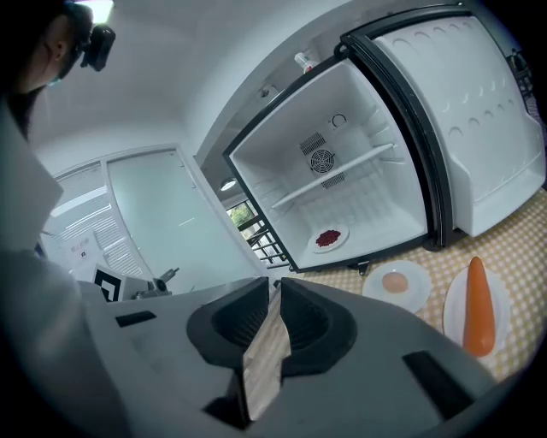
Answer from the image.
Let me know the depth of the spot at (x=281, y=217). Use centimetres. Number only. 42.5
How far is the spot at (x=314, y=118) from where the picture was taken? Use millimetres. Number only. 355
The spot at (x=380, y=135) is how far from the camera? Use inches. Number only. 9.2
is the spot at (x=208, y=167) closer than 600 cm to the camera Yes
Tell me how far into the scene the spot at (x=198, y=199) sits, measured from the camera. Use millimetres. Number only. 1441
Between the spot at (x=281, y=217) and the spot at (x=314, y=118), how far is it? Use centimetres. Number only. 34.8
